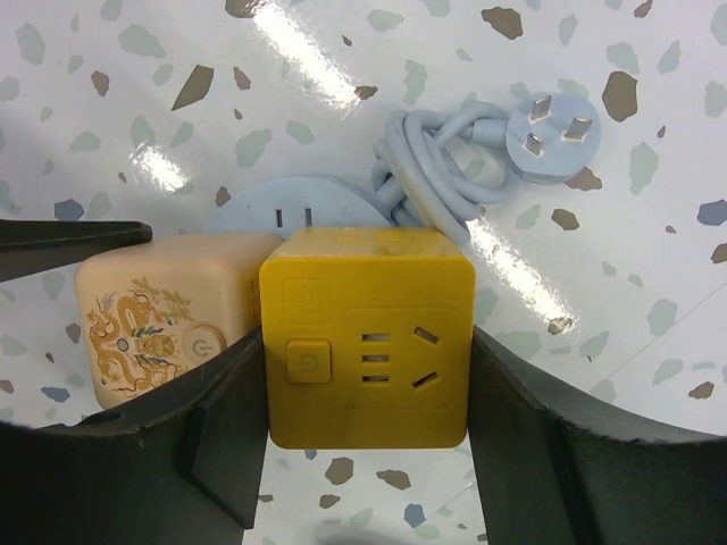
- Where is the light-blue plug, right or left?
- right
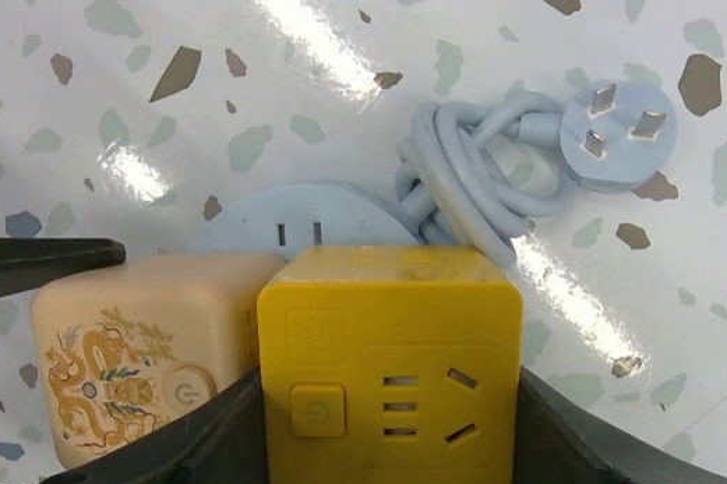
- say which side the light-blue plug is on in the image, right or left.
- right
